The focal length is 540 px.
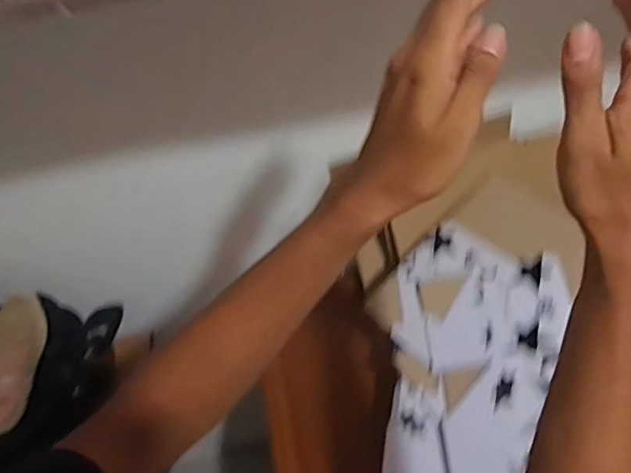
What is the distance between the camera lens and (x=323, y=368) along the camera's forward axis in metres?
0.960

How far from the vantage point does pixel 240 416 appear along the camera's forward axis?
157.3cm

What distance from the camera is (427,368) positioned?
2.583 ft

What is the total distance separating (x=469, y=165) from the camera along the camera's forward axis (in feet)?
2.972

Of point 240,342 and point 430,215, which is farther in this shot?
point 430,215

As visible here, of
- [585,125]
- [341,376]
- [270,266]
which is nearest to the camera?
[585,125]

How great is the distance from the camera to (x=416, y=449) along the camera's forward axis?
75.3cm

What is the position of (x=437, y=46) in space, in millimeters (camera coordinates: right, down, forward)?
(65, -101, 286)

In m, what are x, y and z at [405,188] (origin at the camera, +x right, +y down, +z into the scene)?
(0.053, -0.028, 0.314)

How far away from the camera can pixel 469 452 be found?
0.710 metres

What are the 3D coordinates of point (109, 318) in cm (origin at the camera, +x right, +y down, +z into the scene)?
(-39.6, 15.8, 104.3)

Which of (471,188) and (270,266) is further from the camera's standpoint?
(471,188)

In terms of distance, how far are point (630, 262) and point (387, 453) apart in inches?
21.87

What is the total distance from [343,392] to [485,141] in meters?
0.491

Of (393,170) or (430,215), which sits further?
(430,215)

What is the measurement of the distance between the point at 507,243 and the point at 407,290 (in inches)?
7.77

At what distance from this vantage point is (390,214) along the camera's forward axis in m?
0.320

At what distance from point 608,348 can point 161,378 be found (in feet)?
0.939

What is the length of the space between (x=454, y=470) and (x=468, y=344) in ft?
0.561

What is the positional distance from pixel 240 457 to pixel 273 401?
724 mm

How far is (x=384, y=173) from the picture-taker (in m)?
0.315

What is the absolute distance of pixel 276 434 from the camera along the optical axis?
89.6 centimetres

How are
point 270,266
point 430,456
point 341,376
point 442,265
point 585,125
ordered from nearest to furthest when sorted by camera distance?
point 585,125
point 270,266
point 430,456
point 442,265
point 341,376
